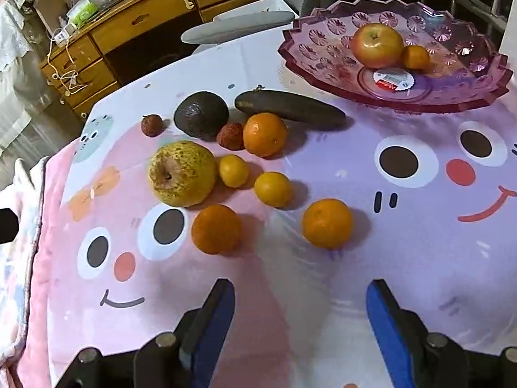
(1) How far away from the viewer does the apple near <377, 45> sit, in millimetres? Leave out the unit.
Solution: 292
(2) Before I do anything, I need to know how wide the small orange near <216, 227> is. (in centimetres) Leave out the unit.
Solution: 4.4
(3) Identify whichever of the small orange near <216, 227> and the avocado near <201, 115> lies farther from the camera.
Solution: avocado
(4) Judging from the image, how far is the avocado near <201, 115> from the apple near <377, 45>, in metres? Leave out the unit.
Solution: 0.226
